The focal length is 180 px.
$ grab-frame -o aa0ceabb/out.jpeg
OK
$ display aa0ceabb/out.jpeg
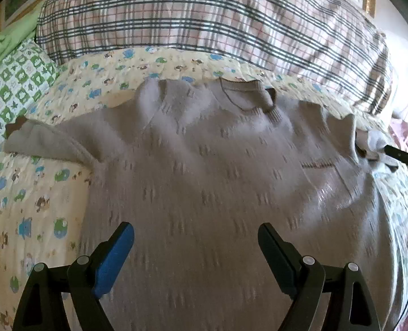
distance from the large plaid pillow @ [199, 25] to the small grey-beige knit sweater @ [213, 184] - 16.5 inches
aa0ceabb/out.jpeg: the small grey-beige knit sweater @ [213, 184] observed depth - 8.1 inches
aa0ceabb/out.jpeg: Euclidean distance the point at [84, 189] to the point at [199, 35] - 17.6 inches
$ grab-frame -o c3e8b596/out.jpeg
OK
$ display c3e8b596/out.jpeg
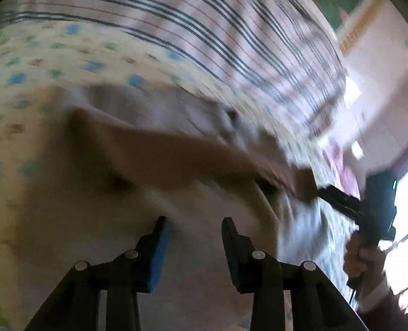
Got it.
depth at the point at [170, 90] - 10.6 inches
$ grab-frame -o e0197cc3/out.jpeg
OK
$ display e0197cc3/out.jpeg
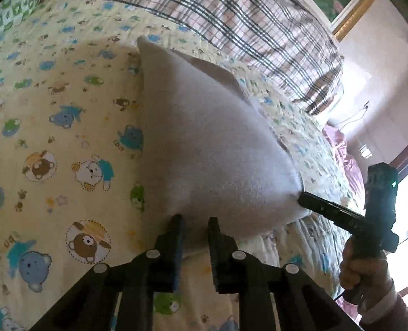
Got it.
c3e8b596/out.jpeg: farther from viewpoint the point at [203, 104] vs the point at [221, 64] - the point at [221, 64]
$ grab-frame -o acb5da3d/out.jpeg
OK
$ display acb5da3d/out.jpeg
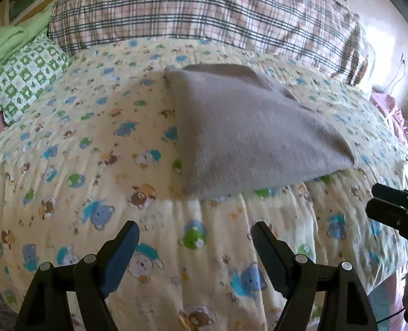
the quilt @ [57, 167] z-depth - 7.1 inches
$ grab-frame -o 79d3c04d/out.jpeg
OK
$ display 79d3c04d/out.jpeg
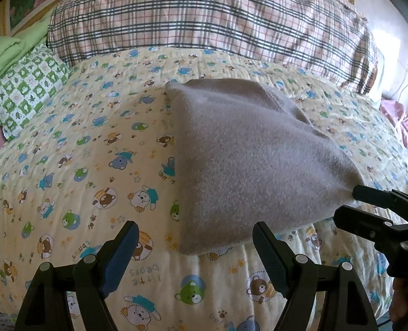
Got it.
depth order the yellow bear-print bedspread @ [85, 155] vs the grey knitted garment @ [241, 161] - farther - the yellow bear-print bedspread
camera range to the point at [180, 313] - 4.2 inches
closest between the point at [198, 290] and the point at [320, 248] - the point at [198, 290]
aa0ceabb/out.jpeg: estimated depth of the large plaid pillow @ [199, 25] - 13.9 inches
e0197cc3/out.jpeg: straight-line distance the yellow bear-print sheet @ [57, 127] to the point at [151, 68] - 5.0 inches
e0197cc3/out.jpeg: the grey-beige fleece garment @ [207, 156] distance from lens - 5.9 inches
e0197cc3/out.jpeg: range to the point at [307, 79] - 24.2 inches
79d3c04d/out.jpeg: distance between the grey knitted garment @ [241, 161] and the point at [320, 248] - 5.5 inches
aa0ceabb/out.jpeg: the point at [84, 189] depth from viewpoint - 7.4 inches
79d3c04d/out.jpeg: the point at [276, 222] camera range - 5.4 inches
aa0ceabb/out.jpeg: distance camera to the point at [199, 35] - 14.8 inches
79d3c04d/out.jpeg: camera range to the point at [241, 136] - 7.1 inches
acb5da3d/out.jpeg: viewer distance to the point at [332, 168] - 7.2 inches
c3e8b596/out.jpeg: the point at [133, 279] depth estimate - 2.4 inches
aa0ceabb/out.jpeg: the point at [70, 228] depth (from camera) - 5.9 inches
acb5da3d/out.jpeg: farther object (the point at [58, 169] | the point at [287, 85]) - the point at [287, 85]
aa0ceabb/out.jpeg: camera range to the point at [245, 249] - 6.2 inches
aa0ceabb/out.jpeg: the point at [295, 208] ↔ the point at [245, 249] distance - 3.5 inches
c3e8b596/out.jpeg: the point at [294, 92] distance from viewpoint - 20.0 inches
